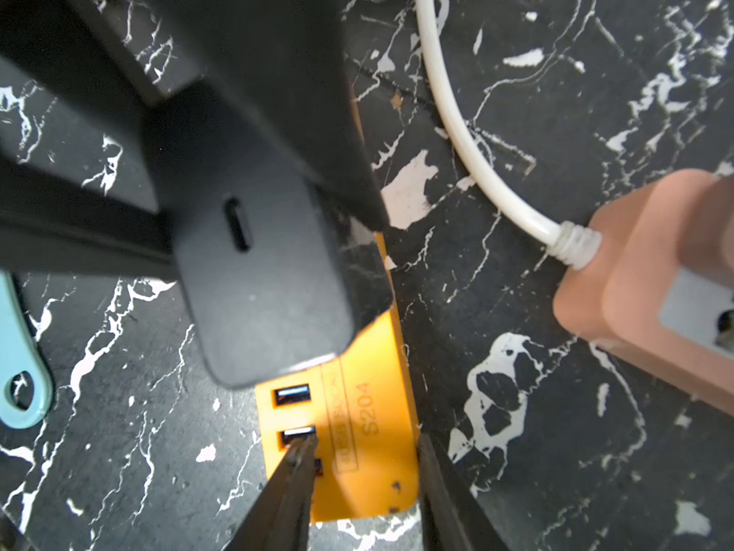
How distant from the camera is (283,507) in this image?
0.070m

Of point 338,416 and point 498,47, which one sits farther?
point 498,47

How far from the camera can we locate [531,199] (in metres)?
0.111

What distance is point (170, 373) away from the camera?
0.127 metres

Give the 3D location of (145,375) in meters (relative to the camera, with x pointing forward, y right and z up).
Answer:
(0.128, -0.092, -0.039)

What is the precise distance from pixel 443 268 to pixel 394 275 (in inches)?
0.71

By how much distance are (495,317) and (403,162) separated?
0.209ft

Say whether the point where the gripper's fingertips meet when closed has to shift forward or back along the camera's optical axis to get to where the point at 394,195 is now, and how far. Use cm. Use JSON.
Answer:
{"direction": "forward", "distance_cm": 2.3}

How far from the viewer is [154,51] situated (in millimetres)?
139

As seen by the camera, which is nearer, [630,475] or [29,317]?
[630,475]

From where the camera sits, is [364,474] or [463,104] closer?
[364,474]

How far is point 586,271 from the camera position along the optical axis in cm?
9.5

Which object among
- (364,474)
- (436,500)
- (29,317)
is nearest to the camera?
(436,500)

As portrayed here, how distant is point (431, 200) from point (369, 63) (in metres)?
0.058

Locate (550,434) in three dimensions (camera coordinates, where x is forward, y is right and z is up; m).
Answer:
(0.105, 0.063, -0.051)

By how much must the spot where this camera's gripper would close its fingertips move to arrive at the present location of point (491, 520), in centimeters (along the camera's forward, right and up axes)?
(1.1, 4.2, -2.7)

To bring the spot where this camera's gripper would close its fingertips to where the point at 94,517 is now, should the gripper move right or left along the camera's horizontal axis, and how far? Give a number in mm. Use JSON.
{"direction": "left", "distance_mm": 114}

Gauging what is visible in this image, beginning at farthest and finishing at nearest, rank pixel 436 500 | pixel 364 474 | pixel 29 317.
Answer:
pixel 29 317 → pixel 364 474 → pixel 436 500

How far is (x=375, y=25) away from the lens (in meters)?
0.124

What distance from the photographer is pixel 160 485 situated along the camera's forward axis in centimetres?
12.4

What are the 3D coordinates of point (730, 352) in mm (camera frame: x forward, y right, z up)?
(73, 86, -17)

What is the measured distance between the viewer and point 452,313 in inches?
4.43

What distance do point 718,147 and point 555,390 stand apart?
9.4 centimetres

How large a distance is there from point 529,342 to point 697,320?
1.67 inches

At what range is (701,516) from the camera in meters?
0.097

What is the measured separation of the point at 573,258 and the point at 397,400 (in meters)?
0.069

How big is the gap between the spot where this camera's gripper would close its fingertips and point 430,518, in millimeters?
27
